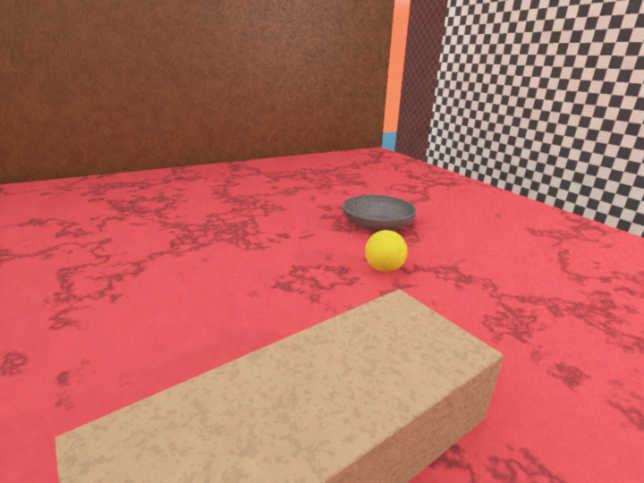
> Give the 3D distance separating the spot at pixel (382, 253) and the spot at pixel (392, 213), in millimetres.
169
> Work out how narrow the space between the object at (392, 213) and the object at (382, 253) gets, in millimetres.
51
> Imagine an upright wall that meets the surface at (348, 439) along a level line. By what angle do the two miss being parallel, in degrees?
90
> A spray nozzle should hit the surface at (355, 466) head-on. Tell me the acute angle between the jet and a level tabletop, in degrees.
1
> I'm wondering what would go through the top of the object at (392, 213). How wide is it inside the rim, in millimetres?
90
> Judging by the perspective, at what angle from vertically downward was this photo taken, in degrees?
64
